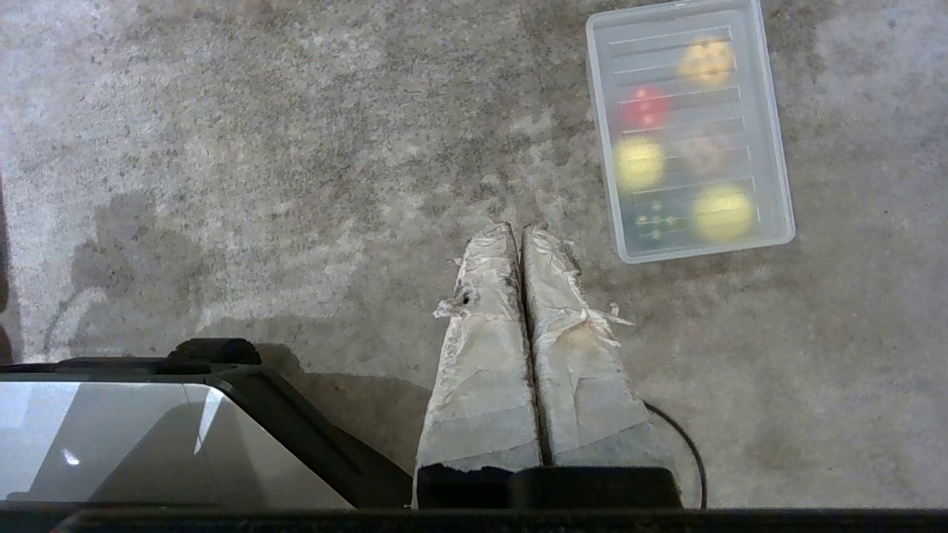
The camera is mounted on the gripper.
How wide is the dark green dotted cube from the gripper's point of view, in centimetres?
4.6 centimetres

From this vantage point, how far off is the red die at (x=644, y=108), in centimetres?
53.2 centimetres

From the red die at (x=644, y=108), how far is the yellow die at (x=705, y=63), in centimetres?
8.3 centimetres

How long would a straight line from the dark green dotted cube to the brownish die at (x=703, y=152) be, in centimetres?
9.3 centimetres

